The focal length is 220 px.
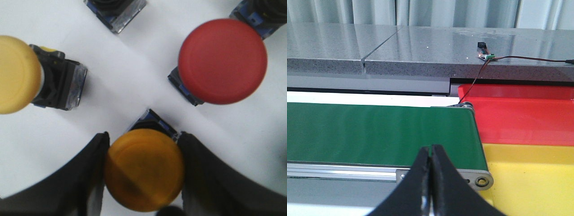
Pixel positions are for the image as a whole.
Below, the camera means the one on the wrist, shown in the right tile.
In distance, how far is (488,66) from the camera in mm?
546

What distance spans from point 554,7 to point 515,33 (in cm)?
27.3

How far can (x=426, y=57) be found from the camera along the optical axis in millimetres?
595

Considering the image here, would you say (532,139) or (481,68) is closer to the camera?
(532,139)

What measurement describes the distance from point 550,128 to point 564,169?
0.417ft

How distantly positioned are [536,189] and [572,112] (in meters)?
0.29

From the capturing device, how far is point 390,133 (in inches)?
12.68

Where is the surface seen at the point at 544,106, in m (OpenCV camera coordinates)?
(0.289, 0.008, 0.557)

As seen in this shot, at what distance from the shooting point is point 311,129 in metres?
0.33

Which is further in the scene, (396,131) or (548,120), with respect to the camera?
(548,120)

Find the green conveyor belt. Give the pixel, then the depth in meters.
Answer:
[377,135], 0.318 meters

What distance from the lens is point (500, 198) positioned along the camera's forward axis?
12.23 inches

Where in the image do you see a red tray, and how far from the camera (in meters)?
(520, 116), 0.510 meters

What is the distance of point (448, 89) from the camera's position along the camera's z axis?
60.1 centimetres

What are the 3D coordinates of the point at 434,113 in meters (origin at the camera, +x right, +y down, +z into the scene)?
(0.009, 0.018, 0.373)

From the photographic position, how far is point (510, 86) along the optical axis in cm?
57.9

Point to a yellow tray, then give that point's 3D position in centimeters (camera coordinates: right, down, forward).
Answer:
[531,180], at (15.6, 11.8, 33.9)

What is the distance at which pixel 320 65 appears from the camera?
0.57 m

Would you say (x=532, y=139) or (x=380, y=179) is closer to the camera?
(x=380, y=179)

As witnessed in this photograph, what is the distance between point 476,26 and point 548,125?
82.1 centimetres
